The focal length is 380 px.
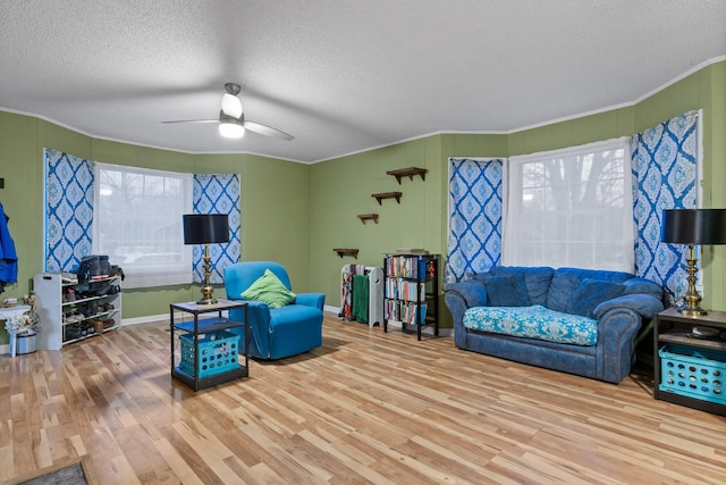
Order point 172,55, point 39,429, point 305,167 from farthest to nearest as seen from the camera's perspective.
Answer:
point 305,167 > point 172,55 > point 39,429

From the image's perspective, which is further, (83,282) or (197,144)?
(197,144)

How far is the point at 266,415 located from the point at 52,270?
3688 mm

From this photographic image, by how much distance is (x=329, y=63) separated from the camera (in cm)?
301

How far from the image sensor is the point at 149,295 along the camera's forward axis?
5543mm

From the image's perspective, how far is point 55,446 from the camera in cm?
219

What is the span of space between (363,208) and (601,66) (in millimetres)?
3561

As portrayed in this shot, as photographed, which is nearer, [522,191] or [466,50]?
[466,50]

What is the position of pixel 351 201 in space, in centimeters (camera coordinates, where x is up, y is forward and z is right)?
(66, 616, -19)

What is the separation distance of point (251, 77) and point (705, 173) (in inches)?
150

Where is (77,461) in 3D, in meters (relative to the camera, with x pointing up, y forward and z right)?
(-1.17, 2.04, -1.52)

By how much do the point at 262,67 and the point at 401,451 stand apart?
2.93 metres

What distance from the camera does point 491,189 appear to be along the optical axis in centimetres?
488

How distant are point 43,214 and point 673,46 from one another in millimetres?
6258

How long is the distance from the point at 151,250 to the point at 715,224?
627 centimetres

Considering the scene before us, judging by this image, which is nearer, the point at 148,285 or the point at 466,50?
the point at 466,50

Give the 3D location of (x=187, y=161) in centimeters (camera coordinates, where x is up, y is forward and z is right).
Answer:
(125, 595, -272)

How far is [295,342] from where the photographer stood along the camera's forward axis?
151 inches

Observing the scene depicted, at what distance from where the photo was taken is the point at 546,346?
11.4 ft

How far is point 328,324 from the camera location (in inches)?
213

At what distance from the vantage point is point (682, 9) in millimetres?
2348

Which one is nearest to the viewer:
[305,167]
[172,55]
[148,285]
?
[172,55]

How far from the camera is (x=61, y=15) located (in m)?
2.37
